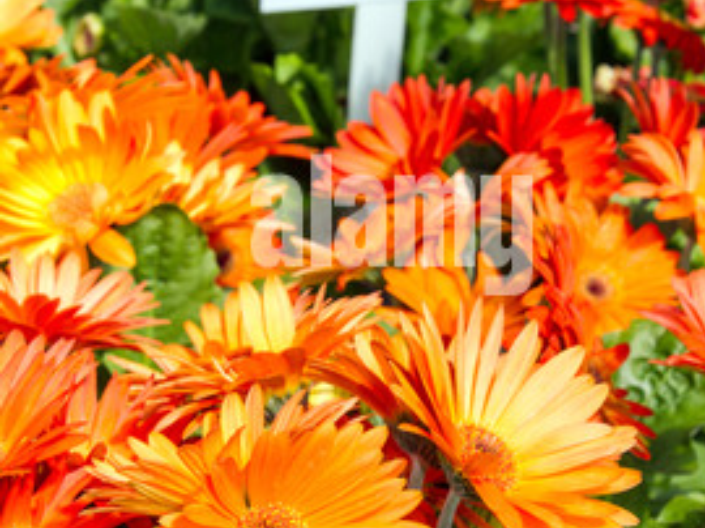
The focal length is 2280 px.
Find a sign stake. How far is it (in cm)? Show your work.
Location: (374, 53)
Endpoints: (359, 118), (387, 1)
Size in pixels = sqrt((387 - 359)^2 + (118 - 1)^2) = 120 px
Physical size ≈ 6.3 cm
Distance = focal length * physical size / size in pixels = 2280 * 6.3 / 120 = 119.7 cm
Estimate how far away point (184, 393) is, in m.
0.77
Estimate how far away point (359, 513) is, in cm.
72.5
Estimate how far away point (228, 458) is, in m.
0.72
